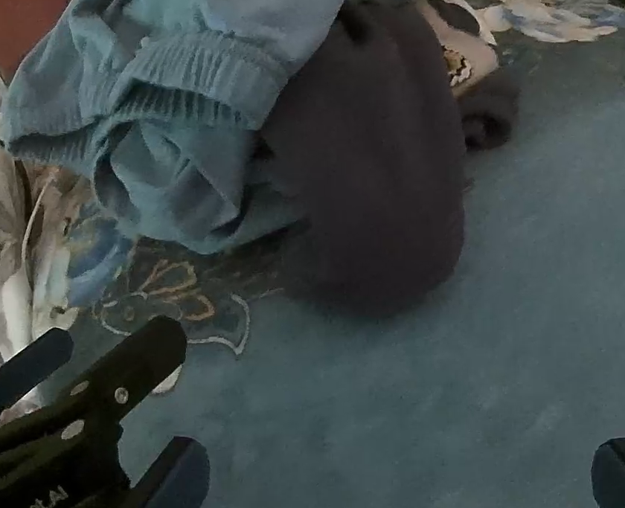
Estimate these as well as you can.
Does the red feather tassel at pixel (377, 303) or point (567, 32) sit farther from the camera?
not visible

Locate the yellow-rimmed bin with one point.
not in frame

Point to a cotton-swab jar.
not in frame

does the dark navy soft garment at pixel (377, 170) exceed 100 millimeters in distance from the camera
yes

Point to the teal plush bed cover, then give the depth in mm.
(474, 394), 165 millimeters

